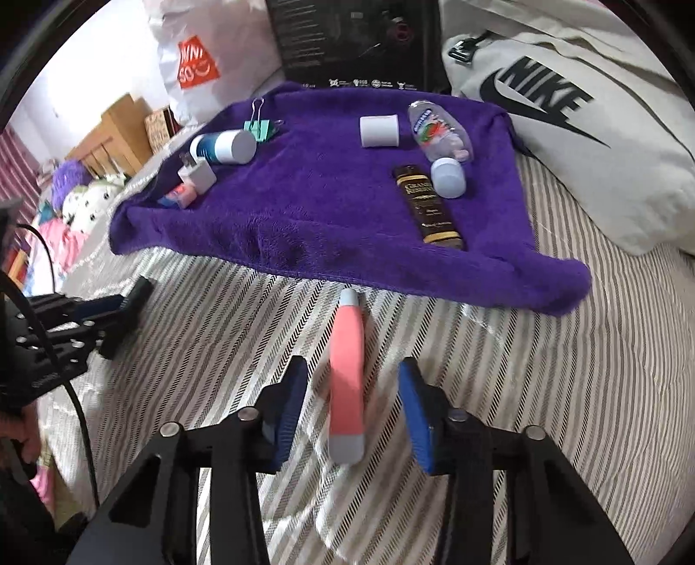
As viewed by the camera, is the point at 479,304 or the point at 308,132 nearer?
the point at 479,304

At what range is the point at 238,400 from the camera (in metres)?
0.128

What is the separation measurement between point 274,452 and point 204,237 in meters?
0.151

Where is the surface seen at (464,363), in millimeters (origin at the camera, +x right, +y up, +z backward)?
(56, -34, -124)

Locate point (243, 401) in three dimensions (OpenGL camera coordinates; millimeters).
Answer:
(-59, -57, -128)

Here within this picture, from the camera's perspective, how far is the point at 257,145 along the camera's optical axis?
0.242 metres

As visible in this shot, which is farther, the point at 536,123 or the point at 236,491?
the point at 536,123

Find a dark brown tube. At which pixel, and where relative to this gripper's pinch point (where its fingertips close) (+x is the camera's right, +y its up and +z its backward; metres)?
[428, 208], offset (0.046, 0.090, -0.026)

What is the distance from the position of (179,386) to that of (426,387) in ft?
0.475

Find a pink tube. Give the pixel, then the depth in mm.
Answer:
[346, 378], 119 mm

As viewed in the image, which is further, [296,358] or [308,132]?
[308,132]

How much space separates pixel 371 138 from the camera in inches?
7.70

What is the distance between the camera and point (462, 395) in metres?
0.117

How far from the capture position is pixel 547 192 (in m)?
0.173

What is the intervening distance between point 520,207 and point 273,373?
163 millimetres

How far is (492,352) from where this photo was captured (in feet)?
0.407

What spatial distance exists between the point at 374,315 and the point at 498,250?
0.073 metres

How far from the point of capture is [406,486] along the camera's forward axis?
9.9 cm

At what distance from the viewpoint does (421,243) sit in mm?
115
